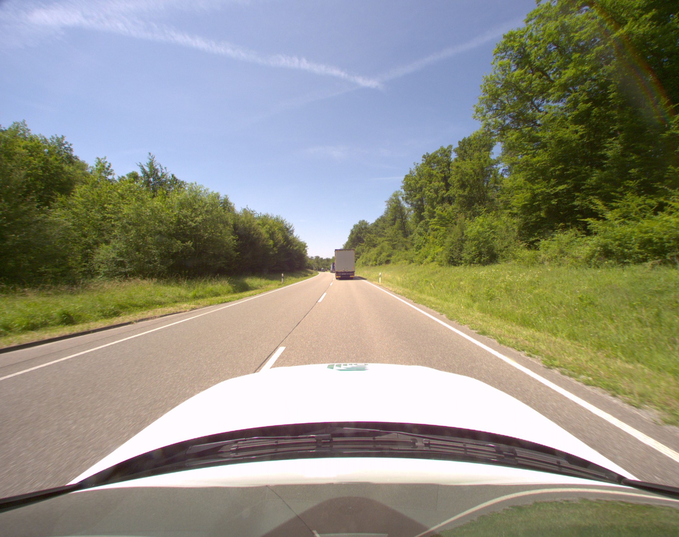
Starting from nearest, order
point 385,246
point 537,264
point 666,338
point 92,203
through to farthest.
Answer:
point 666,338
point 537,264
point 92,203
point 385,246

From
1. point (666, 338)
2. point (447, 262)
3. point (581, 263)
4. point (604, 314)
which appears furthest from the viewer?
point (447, 262)

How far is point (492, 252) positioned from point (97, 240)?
28392 mm

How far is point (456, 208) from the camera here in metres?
33.1

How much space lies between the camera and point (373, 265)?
67923mm

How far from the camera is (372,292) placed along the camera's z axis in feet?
51.0

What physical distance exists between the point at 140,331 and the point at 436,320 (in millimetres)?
7919

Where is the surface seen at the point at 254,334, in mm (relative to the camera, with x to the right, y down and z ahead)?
(-2117, 1564, 5971)

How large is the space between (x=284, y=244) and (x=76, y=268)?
36.3 m

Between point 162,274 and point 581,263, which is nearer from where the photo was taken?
point 581,263

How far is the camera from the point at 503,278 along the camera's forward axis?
1280 centimetres

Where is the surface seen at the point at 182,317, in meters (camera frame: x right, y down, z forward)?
(-5.48, 1.67, 8.59)

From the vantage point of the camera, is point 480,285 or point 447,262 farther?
point 447,262

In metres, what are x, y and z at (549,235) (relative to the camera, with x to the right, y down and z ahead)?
(13.31, -2.01, 16.49)

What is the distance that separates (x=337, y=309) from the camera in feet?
30.7

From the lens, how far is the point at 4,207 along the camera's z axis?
11467mm

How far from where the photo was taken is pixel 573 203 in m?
15.9

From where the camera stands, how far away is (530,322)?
6.81m

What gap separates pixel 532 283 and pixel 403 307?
583cm

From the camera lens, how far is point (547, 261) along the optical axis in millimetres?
13360

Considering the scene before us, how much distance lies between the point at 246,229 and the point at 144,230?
13.6 meters

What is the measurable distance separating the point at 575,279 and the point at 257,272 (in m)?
36.7

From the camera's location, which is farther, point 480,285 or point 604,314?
point 480,285
